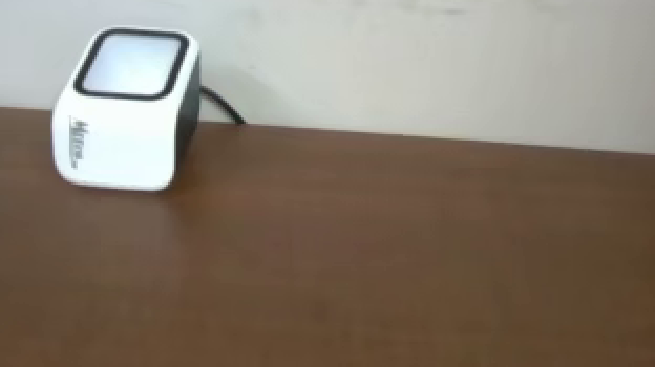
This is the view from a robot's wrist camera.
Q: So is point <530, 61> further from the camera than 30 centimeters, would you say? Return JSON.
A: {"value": true}
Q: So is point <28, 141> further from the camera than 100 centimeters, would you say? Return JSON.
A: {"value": false}
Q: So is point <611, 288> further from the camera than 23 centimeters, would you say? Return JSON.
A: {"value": true}
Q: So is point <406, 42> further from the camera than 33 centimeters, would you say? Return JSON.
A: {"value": true}
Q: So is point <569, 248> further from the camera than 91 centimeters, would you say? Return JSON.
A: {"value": false}
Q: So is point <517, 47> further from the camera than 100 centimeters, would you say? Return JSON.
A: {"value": false}
